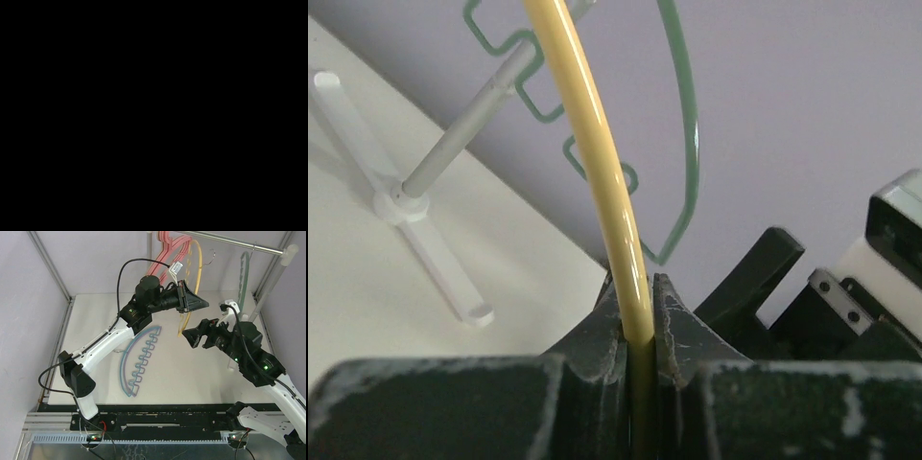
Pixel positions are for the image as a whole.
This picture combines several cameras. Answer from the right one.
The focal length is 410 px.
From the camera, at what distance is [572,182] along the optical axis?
723 mm

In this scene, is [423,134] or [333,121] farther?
[423,134]

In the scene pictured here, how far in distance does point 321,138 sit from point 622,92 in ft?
1.247

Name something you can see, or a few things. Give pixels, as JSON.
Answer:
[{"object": "yellow hanger", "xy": [598, 144]}]

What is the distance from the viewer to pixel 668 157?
2.115 feet

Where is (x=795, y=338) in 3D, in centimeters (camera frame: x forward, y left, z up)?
(21.3, -9.7, -5.9)

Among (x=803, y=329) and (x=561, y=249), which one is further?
(x=561, y=249)

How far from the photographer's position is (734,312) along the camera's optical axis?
0.205m

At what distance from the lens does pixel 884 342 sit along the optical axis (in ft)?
0.547

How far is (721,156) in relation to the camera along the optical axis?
618 millimetres

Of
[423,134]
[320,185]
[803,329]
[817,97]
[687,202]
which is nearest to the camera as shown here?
[803,329]

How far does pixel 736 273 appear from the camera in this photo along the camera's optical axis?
0.211 m

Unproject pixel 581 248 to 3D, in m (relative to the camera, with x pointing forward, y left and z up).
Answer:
(0.740, 0.058, -0.033)

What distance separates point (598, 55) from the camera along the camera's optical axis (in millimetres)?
576

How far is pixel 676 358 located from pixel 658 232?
67.5 centimetres

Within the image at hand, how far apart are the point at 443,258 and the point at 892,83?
0.608 m

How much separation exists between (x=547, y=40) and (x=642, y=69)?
53.4cm

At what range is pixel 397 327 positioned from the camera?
0.481 meters
